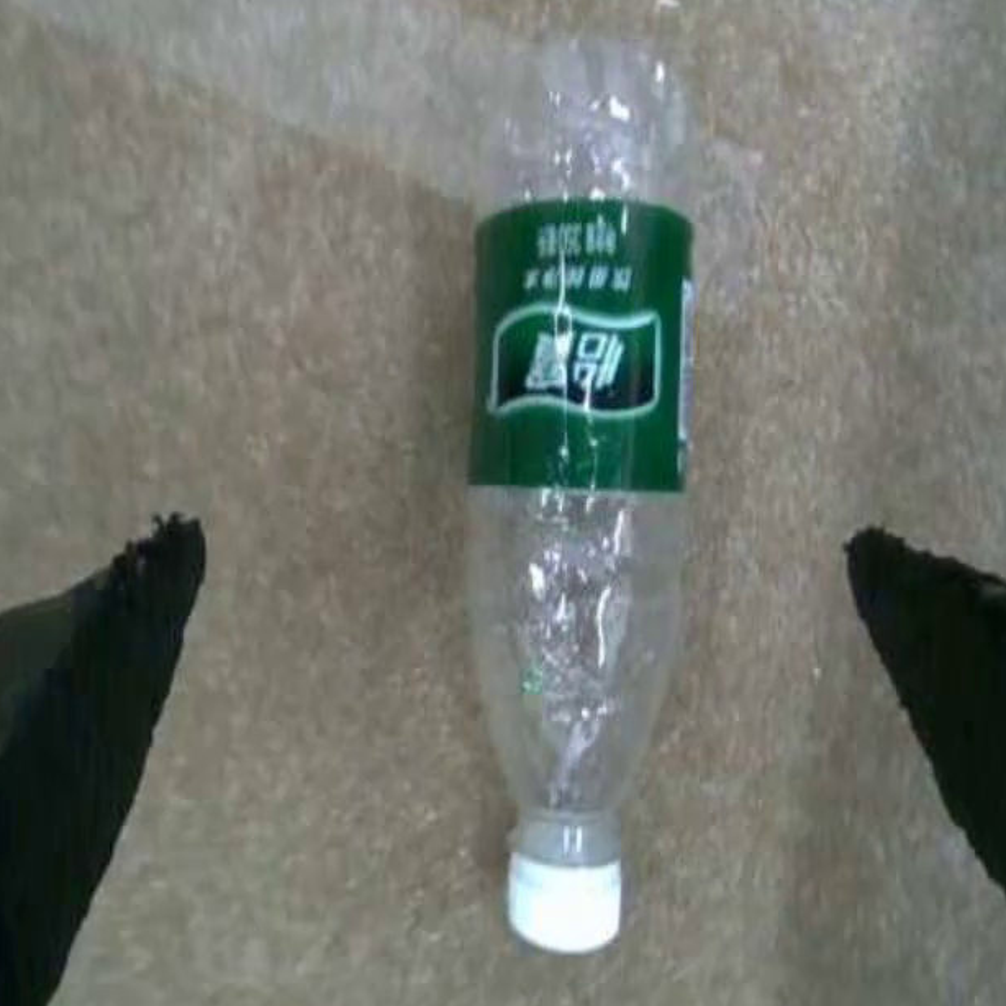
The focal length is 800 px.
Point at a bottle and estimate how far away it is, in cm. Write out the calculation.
Pixel: (587, 233)
Opposite edges: (470, 494), (683, 500)
Size in the image = sqrt((683 - 470)^2 + (500 - 494)^2) = 213 px
Physical size: about 5.5 cm
Depth = focal length * physical size / size in the image = 800 * 5.5 / 213 = 20.7 cm
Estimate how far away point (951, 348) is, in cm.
29.5
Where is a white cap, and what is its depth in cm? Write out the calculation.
Pixel: (564, 908)
Opposite edges: (506, 901), (620, 908)
Size in the image = sqrt((620 - 506)^2 + (908 - 901)^2) = 114 px
Physical size: about 3.2 cm
Depth = focal length * physical size / size in the image = 800 * 3.2 / 114 = 22.5 cm
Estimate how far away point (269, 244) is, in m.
0.247
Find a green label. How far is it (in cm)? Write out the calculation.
Pixel: (580, 282)
Opposite edges: (477, 342), (685, 348)
Size in the image = sqrt((685 - 477)^2 + (348 - 342)^2) = 208 px
Physical size: about 5.4 cm
Depth = focal length * physical size / size in the image = 800 * 5.4 / 208 = 20.8 cm
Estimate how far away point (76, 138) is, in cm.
23.8
